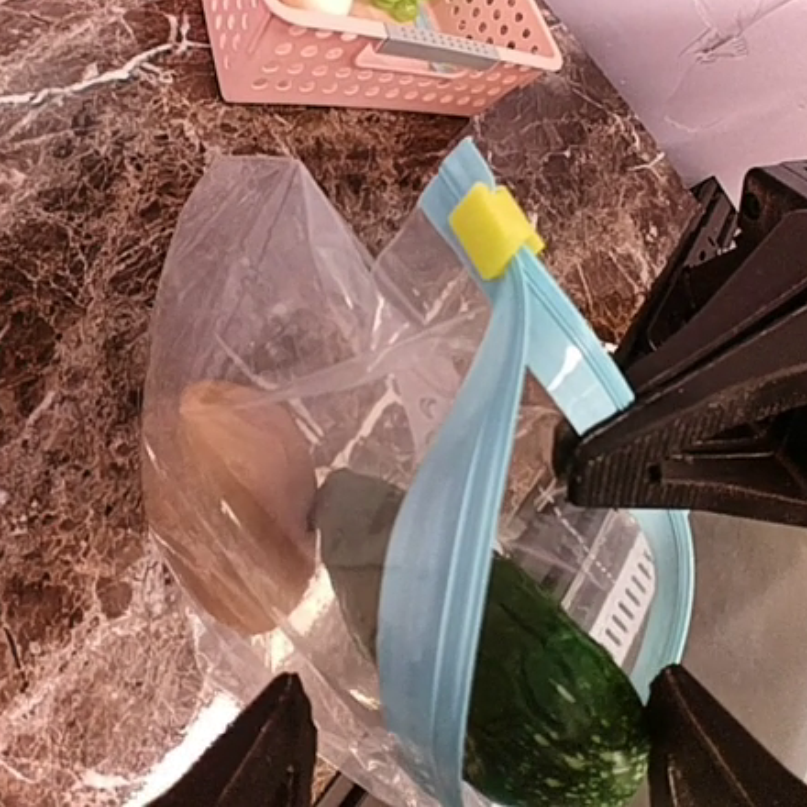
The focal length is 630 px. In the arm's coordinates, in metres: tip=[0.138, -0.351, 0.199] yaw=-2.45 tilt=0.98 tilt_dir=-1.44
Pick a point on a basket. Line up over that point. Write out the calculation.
Basket: pixel (369, 54)
Spot straight below the gripper: (481, 701)
Offset right in the image ≈ 0.030 m (as if seen from straight overhead; perspective puts the point's pixel left of the landing spot)
Offset up in the image ≈ 0.280 m
Image right, in the arm's axes = (cos(yaw), sin(yaw)) = (cos(-2.45), sin(-2.45)) = (-0.770, -0.638)
Image up, in the arm's axes = (-sin(yaw), cos(yaw)) = (0.638, -0.770)
Move = offset right * image right + offset up * image up = 0.030 * (-0.770, -0.638) + 0.280 * (0.638, -0.770) = (0.156, -0.235) m
New position = tip + move = (0.138, -0.351) + (0.156, -0.235) = (0.294, -0.586) m
Length of the move = sqrt(0.156^2 + (-0.235)^2) = 0.282 m
Lined up before the move (within 0.02 m)? 0.282 >= 0.02, so no
